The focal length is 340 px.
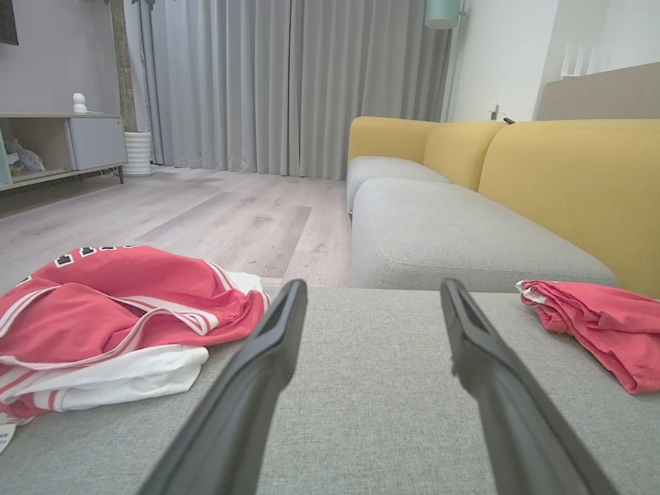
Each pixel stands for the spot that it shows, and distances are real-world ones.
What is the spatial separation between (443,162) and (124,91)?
2.58m

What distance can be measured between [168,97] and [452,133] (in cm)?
284.8

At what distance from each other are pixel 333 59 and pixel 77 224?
2.65 metres

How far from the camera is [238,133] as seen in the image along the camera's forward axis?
359.3cm

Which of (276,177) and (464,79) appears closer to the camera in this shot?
(464,79)

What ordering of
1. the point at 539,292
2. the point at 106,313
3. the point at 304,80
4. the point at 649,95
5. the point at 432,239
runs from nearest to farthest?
the point at 106,313, the point at 539,292, the point at 432,239, the point at 649,95, the point at 304,80

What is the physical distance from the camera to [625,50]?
1.38 meters

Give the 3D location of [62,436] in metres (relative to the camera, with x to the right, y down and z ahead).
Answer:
(-0.169, 0.120, 0.220)

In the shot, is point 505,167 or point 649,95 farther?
point 505,167

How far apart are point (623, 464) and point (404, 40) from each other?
12.441ft

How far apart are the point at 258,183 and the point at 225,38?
57.20 inches

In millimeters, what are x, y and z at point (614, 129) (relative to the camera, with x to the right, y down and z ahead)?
(755, -318, 806)

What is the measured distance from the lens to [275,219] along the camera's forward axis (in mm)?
2085

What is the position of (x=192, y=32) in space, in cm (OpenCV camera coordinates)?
(-127.6, -200.5, 332.9)

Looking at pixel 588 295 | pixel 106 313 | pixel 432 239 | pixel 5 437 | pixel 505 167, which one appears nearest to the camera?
pixel 5 437

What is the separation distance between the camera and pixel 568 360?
288 millimetres

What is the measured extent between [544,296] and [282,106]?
3.54 m

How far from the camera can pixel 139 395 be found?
0.24 m

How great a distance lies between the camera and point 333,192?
2.94 metres

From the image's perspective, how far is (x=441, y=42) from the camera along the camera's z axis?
10.660 ft

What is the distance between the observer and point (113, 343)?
0.856ft

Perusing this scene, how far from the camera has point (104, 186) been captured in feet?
8.54
